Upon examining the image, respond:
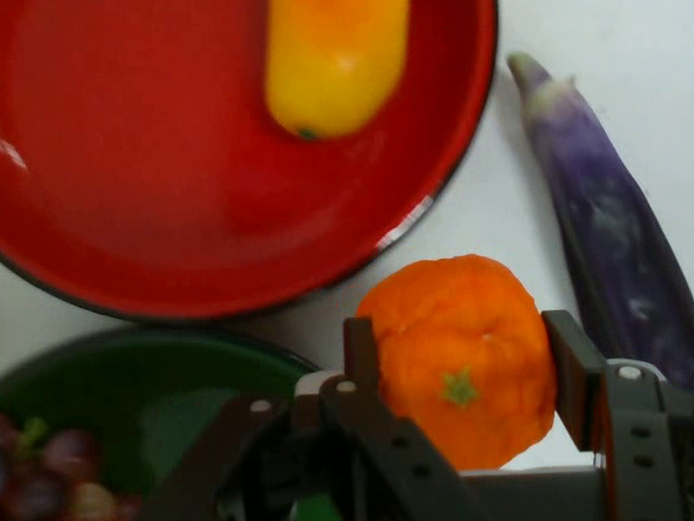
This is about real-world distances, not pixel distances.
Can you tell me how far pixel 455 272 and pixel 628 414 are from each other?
0.240 ft

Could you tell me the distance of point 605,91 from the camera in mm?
329

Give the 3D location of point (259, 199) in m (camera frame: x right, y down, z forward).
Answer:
(-0.038, -0.027, 0.320)

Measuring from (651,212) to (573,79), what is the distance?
7.5cm

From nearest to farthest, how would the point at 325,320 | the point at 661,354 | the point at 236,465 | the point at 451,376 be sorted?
the point at 236,465 → the point at 451,376 → the point at 661,354 → the point at 325,320

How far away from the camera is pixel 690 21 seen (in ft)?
1.092

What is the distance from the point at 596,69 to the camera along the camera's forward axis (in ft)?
1.084

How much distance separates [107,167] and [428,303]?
0.640 feet

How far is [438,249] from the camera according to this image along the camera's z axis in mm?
321

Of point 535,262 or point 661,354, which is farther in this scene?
point 535,262

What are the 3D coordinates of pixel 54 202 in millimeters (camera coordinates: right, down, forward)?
(-125, -25, 319)

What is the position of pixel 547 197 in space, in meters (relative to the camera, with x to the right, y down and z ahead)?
(0.086, -0.027, 0.322)

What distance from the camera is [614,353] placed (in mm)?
289

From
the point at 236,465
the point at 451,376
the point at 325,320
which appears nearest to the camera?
the point at 236,465

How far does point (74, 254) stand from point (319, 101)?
11.8cm

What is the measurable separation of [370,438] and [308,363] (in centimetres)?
17.8

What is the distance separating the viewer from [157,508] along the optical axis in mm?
109

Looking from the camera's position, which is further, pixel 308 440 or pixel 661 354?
pixel 661 354

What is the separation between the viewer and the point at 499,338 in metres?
0.177

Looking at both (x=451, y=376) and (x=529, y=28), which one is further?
(x=529, y=28)

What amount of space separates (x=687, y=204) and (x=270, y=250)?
0.588 ft

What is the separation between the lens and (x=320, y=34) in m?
0.284

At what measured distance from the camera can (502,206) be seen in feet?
1.060
